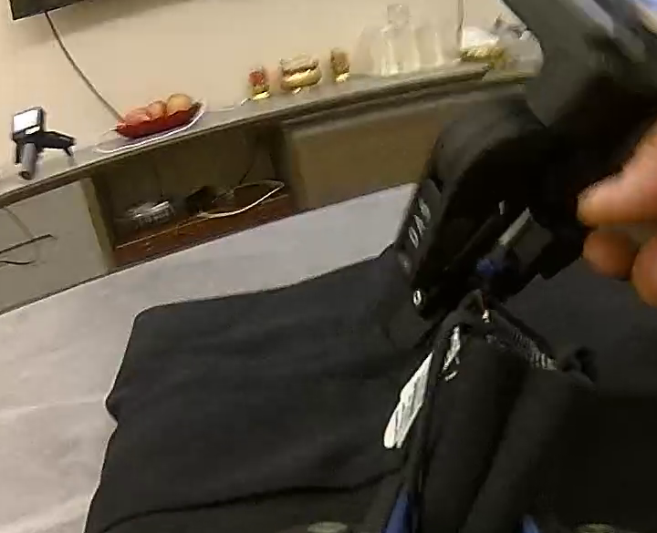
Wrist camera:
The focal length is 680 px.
Figure out whether the surface at (649, 271) or the surface at (237, 25) is nearer the camera. Answer in JSON.
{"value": "surface at (649, 271)"}
the depth at the surface at (57, 335) (centimetres)? Answer in JSON.
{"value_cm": 51.7}
Which one's nearer, the surface at (122, 348) or the surface at (544, 5)? Answer in JSON.
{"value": "surface at (544, 5)"}
depth of the surface at (17, 487)
Report lengths in centimetres. Answer in JSON.
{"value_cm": 33.0}
Is the surface at (598, 71) in excess of 9.6 centimeters from the lens? Answer in JSON.
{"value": true}
